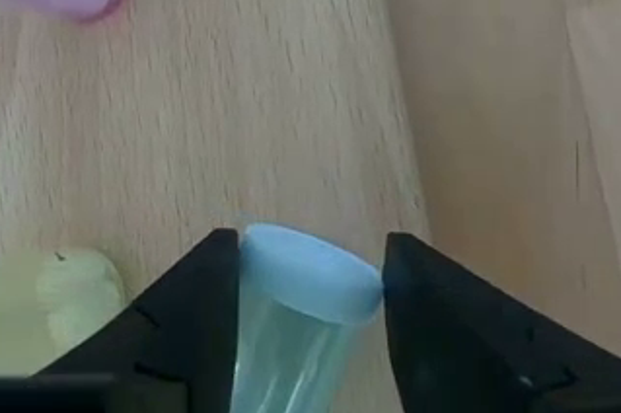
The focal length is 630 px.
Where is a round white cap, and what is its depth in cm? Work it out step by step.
Position in the image: (314, 275)
Endpoints: (296, 308), (322, 241)
Size in pixels = sqrt((322 - 296)^2 + (308 - 241)^2) = 72 px
Actual size ≈ 1.3 cm
Distance = focal length * actual size / size in pixels = 630 * 1.3 / 72 = 11.4 cm
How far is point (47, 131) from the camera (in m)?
0.143
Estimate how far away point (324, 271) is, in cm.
11.2
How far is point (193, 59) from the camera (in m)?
0.133
